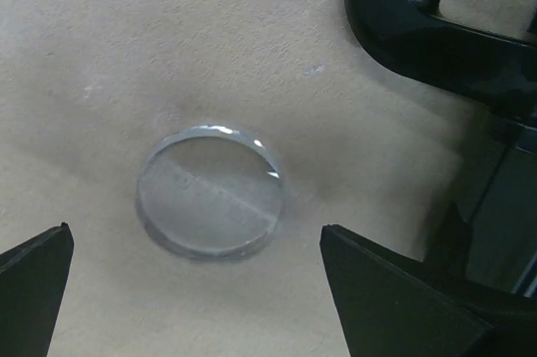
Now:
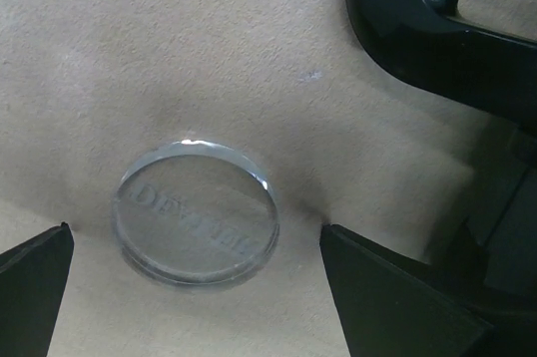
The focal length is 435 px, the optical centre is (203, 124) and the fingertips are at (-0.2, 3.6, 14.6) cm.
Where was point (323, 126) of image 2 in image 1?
[326, 114]
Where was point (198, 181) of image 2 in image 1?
[214, 162]
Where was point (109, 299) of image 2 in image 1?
[130, 273]
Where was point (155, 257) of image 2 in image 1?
[173, 232]
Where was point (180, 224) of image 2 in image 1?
[197, 201]
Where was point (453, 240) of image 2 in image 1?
[443, 222]
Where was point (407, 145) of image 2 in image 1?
[401, 132]
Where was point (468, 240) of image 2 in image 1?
[456, 220]
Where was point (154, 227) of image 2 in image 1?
[173, 204]
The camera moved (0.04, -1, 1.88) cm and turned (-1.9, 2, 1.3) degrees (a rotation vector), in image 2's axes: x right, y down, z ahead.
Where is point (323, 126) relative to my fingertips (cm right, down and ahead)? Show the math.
Same point in image 1: (326, 114)
Lens distortion: small
Without the rotation = (326, 114) rotated by (1.9, -2, -1.3) degrees = (309, 97)
Disparity in y = 97 - 126 = -29 px
Pixels from centre = 97 - 124 = -27 px
Depth = (focal length * move down - pixels from centre * move ahead) / disparity = (435 * (-1) - (-27) * 1.88) / (-29) = (-435 - (-50.76)) / (-29) = -384.24 / (-29) = 13.2 cm
Right of the camera = (x - centre x) * depth / focal length = (323 - 203) * 13.2 / 435 = 3.6 cm
Down from the camera = (y - centre y) * depth / focal length = (126 - 124) * 13.2 / 435 = 0.1 cm
From the fingertips = (right, down, depth) - fingertips = (3.6, 0.1, 13.2) - (-0.2, 3.6, 14.6) = (3.8, -3.5, -1.4) cm
Between the fingers? no
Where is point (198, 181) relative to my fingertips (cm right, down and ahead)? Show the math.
Same point in image 1: (214, 162)
Lens distortion: small
Without the rotation = (214, 162) rotated by (1.9, -2, -1.3) degrees = (199, 147)
Disparity in y = 147 - 181 = -34 px
Pixels from centre = 147 - 124 = 23 px
Depth = (focal length * move down - pixels from centre * move ahead) / disparity = (435 * (-1) - 23 * 1.88) / (-34) = (-435 - 43.24) / (-34) = -478.24 / (-34) = 14.1 cm
Right of the camera = (x - centre x) * depth / focal length = (198 - 203) * 14.1 / 435 = -0.2 cm
Down from the camera = (y - centre y) * depth / focal length = (181 - 124) * 14.1 / 435 = 1.8 cm
From the fingertips = (right, down, depth) - fingertips = (-0.2, 1.8, 14.1) - (-0.2, 3.6, 14.6) = (0.0, -1.8, -0.5) cm
Between the fingers? maybe
